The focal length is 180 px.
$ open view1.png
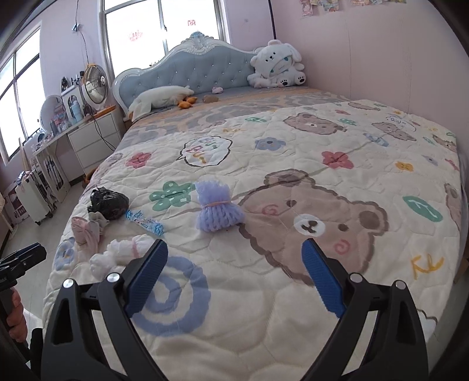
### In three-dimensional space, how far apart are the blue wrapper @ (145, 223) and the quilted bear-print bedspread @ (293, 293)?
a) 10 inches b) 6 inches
a

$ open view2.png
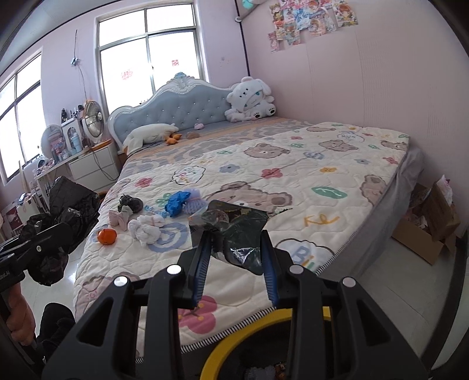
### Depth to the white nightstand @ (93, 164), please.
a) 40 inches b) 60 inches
b

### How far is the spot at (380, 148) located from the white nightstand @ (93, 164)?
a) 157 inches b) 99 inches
b

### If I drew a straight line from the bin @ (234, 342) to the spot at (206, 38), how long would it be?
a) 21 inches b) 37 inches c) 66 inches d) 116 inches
d

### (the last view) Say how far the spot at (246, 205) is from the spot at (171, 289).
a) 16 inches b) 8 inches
a

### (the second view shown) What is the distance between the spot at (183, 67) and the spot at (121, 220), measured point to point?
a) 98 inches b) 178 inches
a

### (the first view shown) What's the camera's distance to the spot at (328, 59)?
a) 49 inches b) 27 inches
a

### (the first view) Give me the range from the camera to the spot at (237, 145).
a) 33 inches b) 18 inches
b

